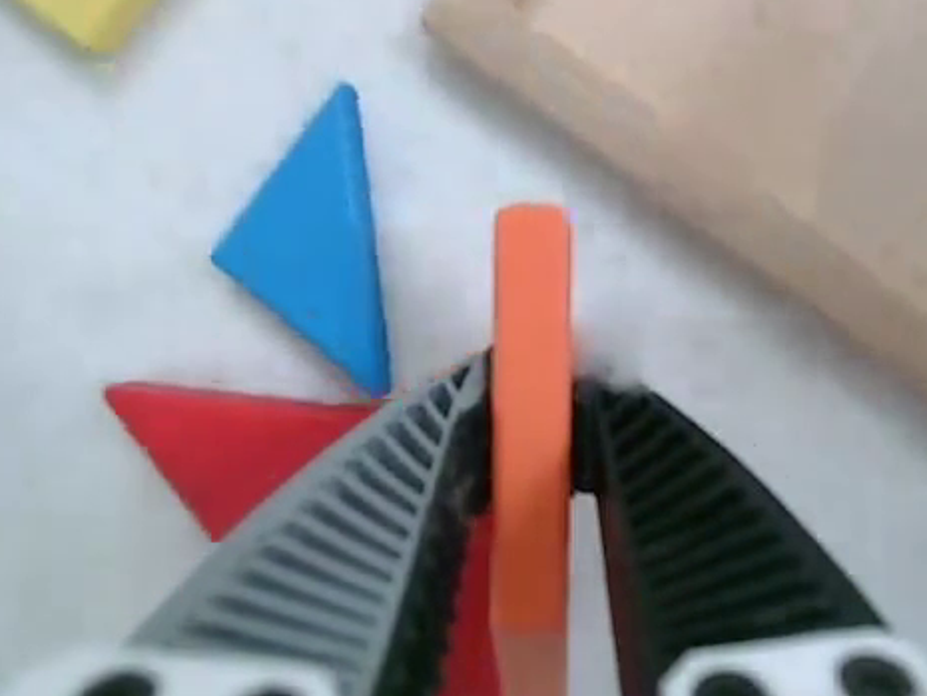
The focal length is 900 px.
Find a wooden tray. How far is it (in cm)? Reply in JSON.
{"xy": [722, 214], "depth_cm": 14.6}
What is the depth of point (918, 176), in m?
0.144
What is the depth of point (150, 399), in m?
0.142
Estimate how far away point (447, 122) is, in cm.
14.8
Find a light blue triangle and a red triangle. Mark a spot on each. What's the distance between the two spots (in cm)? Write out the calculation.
Light blue triangle: pixel (313, 246), depth ≈ 14.2 cm
Red triangle: pixel (226, 443), depth ≈ 14.1 cm
Offset across the image ≈ 3.3 cm
Depth offset = 14.2 − 14.1 = 0.1 cm
Total distance = √(offset across the image² + depth offset²) = √(3.3² + 0.1²) = 3.3 cm
